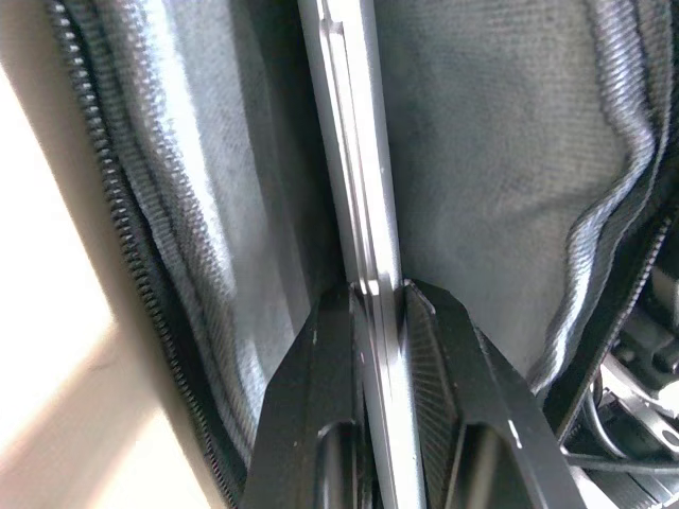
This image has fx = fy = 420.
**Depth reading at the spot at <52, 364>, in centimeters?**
6.8 cm.

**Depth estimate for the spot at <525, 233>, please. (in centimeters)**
8.1 cm.

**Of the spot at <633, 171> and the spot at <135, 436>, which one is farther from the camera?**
The spot at <135, 436>.

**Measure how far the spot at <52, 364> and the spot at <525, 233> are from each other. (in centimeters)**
8.7 cm.

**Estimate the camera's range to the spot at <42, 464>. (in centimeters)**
7.0 cm.

